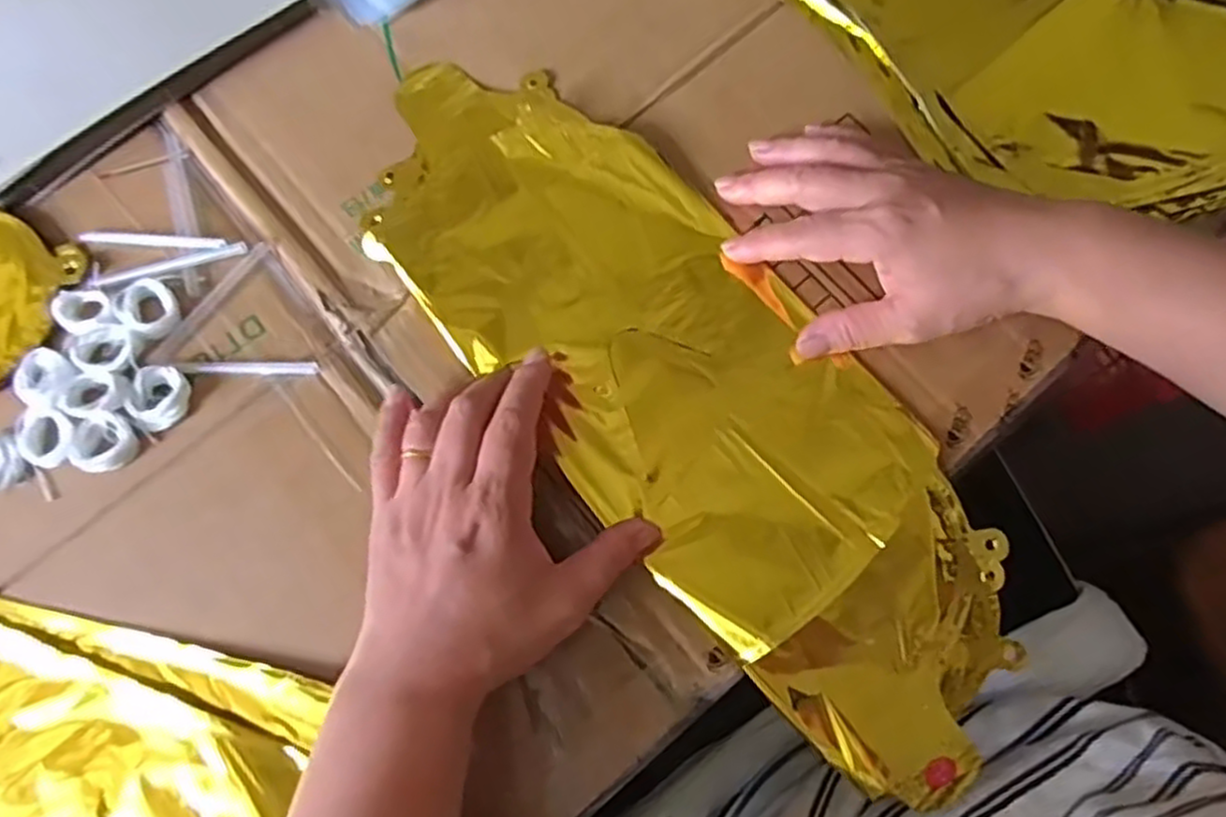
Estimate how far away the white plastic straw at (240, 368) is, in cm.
36.7
